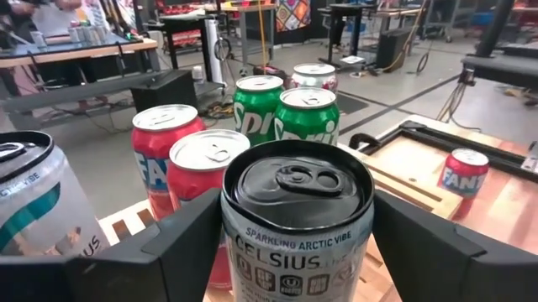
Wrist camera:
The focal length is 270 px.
Q1. How much should the hand move in the plane at right angles to the fingers to point right at the red can at (165, 122)?
1: 0.098 meters to the left / 0.003 meters up
2: 0.098 meters to the right / 0.003 meters up
A1. 1

Q2. How far does the hand need to go straight ahead to be even with the red can at (165, 122)?
1: 0.073 meters
2: 0.121 meters
A2. 2

